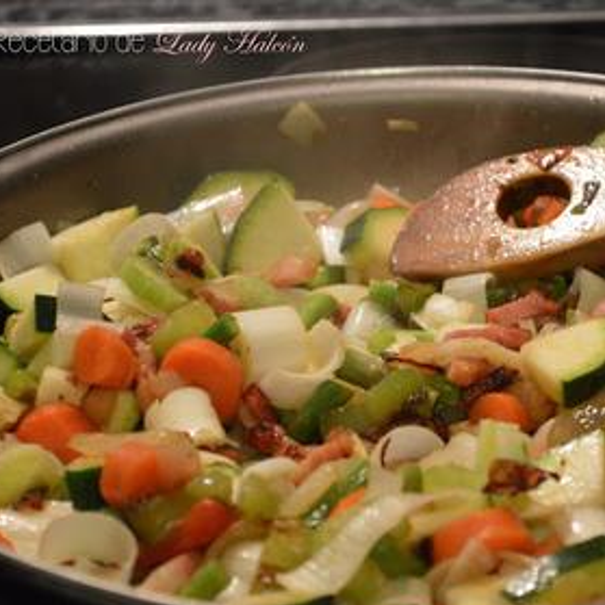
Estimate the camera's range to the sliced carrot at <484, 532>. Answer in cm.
52.1
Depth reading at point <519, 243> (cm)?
65.6
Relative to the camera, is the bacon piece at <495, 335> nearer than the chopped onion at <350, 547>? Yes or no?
No.
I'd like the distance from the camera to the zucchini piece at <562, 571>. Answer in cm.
50.7
